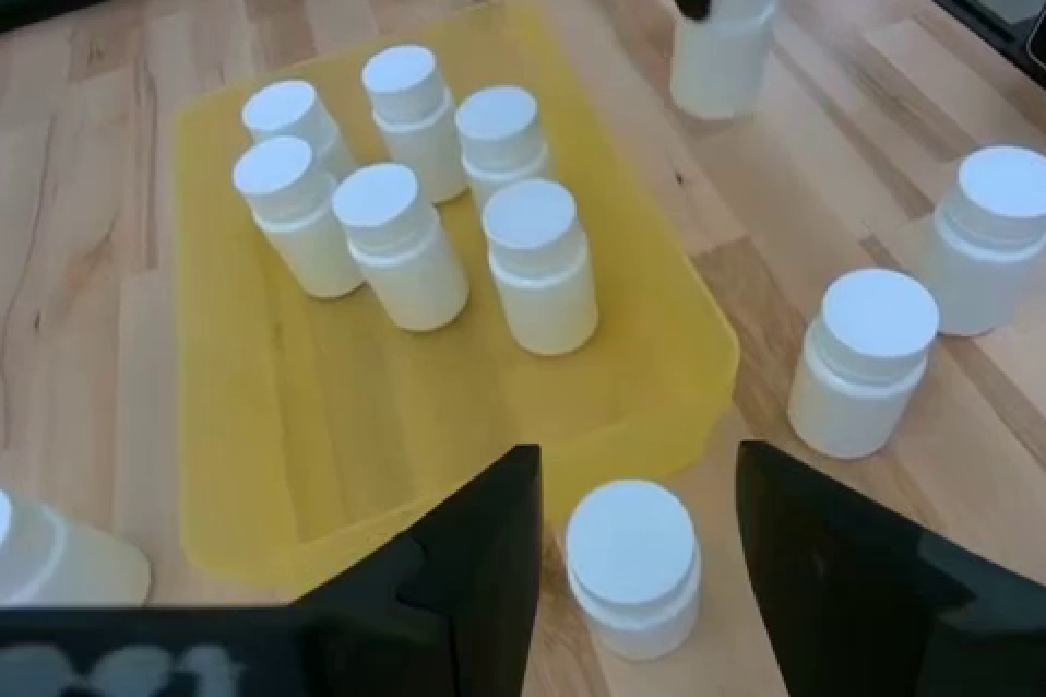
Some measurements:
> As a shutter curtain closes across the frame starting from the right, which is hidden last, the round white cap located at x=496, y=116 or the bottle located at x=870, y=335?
The round white cap.
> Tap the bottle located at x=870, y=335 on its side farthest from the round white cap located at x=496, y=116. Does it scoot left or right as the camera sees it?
Left.
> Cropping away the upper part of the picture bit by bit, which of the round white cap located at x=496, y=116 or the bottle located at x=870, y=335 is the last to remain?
The bottle.
